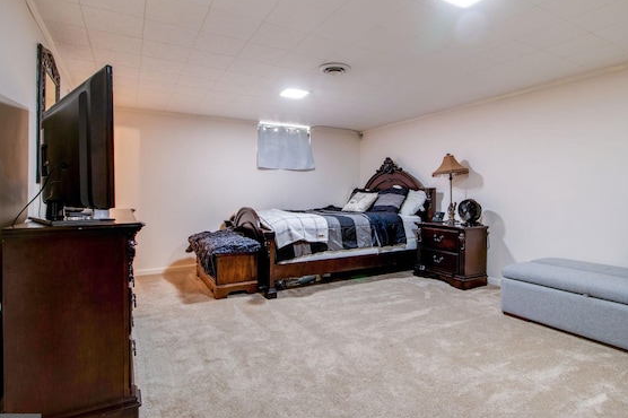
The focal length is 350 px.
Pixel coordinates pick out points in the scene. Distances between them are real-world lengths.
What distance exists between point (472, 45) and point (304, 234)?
2472mm

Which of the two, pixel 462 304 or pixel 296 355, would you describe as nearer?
pixel 296 355

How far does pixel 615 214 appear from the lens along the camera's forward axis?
123 inches

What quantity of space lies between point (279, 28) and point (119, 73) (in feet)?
6.24

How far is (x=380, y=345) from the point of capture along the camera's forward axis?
8.50 ft

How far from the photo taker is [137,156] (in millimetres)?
4854

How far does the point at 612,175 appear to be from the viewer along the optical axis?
10.3ft

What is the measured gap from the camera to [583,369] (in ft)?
7.26

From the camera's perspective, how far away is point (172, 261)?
513cm

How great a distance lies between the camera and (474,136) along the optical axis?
14.5 feet

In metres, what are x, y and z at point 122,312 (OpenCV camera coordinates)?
(-0.92, 0.49, 1.72)

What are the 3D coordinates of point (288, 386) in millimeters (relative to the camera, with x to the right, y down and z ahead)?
(-145, 1034, 2065)

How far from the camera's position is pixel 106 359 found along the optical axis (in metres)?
1.69

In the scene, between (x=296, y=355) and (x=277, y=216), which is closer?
(x=296, y=355)

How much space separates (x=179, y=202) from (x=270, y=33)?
334cm

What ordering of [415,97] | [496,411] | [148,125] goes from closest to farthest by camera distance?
[496,411]
[415,97]
[148,125]

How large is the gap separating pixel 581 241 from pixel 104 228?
4.03 meters

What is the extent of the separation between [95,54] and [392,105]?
331 cm

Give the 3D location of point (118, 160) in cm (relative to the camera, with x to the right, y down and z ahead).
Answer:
(-262, -65, 473)

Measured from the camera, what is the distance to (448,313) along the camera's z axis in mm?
3241

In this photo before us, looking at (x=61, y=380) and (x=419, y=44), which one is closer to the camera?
(x=61, y=380)

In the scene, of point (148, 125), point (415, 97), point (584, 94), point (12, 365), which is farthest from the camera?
point (148, 125)

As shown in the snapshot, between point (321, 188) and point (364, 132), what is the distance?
1.37 m
